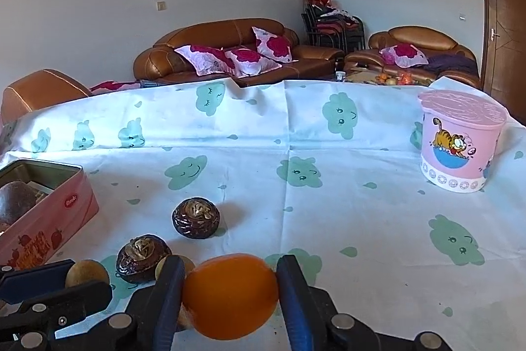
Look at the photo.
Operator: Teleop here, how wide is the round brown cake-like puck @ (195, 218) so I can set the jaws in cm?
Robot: The round brown cake-like puck @ (195, 218) is approximately 3.9 centimetres in width.
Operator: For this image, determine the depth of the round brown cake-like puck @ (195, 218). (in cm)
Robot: Along the camera's viewing axis, the round brown cake-like puck @ (195, 218) is 23.4 centimetres out.
